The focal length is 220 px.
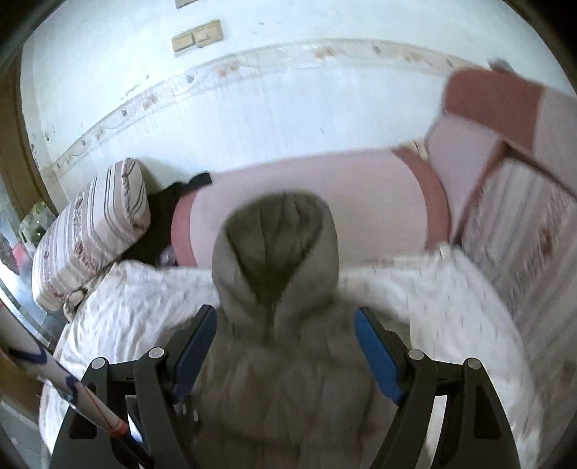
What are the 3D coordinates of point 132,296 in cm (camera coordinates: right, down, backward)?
(-48.0, 14.7, -56.4)

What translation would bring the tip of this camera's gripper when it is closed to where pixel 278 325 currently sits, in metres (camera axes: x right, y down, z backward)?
(-0.014, 0.118, -0.301)

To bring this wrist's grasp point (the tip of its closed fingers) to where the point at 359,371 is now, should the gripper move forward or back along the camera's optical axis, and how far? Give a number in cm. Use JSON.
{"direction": "forward", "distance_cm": 17.7}

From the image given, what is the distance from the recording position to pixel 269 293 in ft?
1.637

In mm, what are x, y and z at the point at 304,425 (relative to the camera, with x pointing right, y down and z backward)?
(30, 268, -258)

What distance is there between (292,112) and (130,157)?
64.5 centimetres

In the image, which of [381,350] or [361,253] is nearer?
[381,350]

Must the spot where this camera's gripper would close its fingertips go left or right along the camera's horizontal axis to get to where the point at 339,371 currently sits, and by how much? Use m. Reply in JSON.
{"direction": "right", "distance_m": 0.087}

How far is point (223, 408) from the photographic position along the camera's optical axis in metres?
0.287

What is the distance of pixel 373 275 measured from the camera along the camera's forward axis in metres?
0.517

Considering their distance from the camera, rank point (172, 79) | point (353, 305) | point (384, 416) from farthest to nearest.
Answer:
1. point (172, 79)
2. point (353, 305)
3. point (384, 416)

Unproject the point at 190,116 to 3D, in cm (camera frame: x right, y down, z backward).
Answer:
(-31.5, -44.2, -59.6)

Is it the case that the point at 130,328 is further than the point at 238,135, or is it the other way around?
the point at 238,135

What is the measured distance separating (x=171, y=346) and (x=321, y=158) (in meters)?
0.677

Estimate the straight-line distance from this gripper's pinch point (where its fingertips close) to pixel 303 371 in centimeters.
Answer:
25.9

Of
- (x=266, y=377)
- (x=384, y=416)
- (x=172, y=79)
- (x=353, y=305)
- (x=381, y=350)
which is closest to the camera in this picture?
(x=381, y=350)

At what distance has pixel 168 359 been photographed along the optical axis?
0.067 metres

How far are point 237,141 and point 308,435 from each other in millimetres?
784

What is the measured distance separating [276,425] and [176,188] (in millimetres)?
753

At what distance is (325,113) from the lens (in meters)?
0.599

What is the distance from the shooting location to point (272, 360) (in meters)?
0.358

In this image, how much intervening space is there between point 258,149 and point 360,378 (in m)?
0.691

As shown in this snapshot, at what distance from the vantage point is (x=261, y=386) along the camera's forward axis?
31.8 centimetres

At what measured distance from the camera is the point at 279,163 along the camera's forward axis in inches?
26.74

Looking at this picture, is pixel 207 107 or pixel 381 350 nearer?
pixel 381 350

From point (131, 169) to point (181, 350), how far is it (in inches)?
30.75

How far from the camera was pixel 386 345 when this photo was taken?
7.6cm
